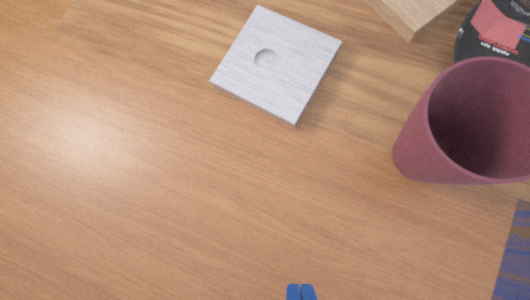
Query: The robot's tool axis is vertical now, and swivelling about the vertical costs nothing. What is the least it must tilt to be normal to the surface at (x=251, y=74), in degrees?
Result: About 0°
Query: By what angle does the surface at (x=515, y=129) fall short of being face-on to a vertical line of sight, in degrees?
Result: About 84°
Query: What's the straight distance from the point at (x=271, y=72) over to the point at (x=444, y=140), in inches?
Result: About 7.4 in
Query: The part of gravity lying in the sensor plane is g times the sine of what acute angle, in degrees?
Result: About 14°
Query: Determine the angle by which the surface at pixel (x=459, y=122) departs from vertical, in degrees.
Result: About 8°
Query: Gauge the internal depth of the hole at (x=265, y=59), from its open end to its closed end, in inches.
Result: About 0.2 in
